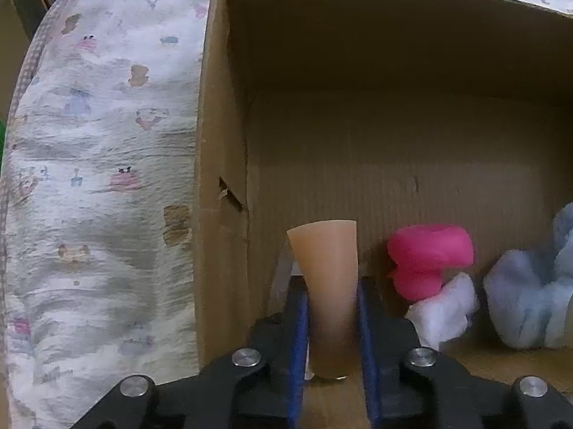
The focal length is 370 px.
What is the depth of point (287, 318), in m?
0.097
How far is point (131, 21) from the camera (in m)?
0.305
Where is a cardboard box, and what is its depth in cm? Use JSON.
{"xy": [382, 102], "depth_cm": 23.9}
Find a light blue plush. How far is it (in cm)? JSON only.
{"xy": [531, 286], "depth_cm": 18.4}
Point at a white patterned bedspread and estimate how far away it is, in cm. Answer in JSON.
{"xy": [92, 302], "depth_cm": 19.0}
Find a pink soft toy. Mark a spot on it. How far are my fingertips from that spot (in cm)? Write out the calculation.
Where the fingertips would meet: at (331, 285), depth ≈ 13.1 cm
Pink soft toy: at (421, 251), depth ≈ 18.3 cm
Forward = object depth - fingertip depth = 18.3 - 13.1 = 5.2 cm
Right of the fingertips ≈ 4.6 cm
Down from the fingertips ≈ -0.3 cm
Distance = √(forward² + right² + down²) = √(5.2² + 4.6² + (-0.3)²) = 6.9 cm
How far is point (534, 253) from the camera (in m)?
0.199
